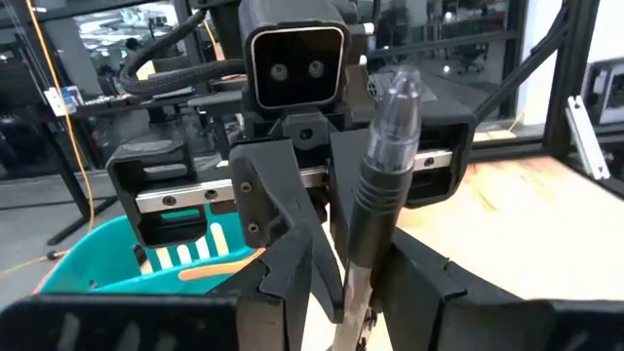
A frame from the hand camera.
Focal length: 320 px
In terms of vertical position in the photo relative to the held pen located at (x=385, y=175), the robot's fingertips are further down.
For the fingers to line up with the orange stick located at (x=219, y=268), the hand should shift 0.099m to the left.
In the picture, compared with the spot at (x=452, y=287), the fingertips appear higher.
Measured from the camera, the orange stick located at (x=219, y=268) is 0.291m away.
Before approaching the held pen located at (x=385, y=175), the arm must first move 0.006m to the right and 0.032m up.
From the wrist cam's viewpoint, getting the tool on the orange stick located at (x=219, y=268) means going down.
